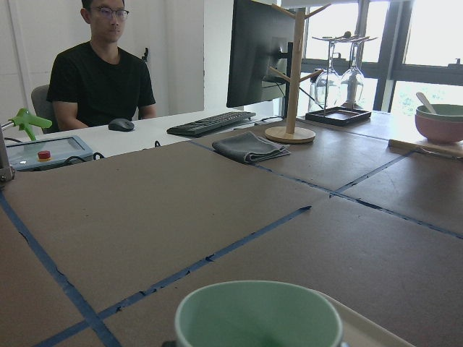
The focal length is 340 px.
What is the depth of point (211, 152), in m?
0.739
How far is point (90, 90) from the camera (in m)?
1.541
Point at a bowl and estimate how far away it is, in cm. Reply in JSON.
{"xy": [443, 128], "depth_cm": 74.3}
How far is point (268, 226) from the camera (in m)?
0.441
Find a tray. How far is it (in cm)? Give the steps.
Location: (340, 116)
Edges: (305, 116), (370, 116)
Size in pixels = 370 - 305 = 65 px
Real size: about 22.6 cm
Distance from the camera = focal length * real size / size in pixels = 340 * 22.6 / 65 = 118.2 cm
